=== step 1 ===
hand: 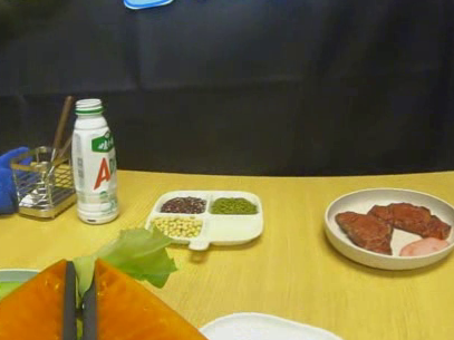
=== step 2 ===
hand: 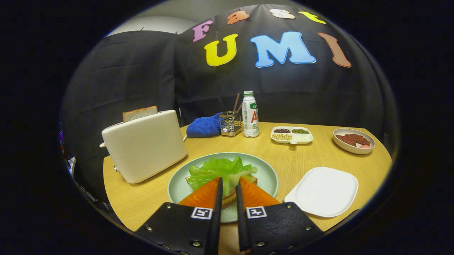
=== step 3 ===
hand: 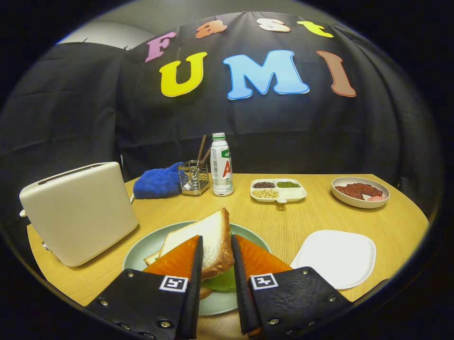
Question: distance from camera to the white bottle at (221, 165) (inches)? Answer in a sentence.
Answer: The scene depth at the white bottle at (221, 165) is 17.3 inches.

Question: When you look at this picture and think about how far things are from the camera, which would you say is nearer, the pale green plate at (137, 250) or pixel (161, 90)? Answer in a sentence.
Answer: Looking at the pale green plate at (137, 250) and pixel (161, 90), what sits nearer the lens is the pale green plate at (137, 250).

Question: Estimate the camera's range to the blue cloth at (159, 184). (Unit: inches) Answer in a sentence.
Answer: From the look of it, the blue cloth at (159, 184) is 18.2 inches from the camera.

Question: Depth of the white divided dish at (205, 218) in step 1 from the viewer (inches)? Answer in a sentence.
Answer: In camera coordinates, the white divided dish at (205, 218) in step 1 has a depth of 20.7 inches.

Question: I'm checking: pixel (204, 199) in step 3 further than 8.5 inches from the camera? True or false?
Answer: True.

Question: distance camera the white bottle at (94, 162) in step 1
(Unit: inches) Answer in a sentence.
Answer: The white bottle at (94, 162) in step 1 sits 19.1 inches from the camera.

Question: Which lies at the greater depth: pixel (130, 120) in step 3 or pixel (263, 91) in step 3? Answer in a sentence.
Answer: When pixel (130, 120) in step 3 and pixel (263, 91) in step 3 are compared by camera distance, the farther is pixel (130, 120) in step 3.

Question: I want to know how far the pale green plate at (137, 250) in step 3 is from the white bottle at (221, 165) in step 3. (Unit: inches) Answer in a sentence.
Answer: From the pale green plate at (137, 250) in step 3 to the white bottle at (221, 165) in step 3 it is 12.9 inches.

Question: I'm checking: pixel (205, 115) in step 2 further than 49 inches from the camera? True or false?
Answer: False.

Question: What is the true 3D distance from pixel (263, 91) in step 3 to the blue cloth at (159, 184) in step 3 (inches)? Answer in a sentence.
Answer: Measured point to point, pixel (263, 91) in step 3 and the blue cloth at (159, 184) in step 3 are 23.1 inches apart.

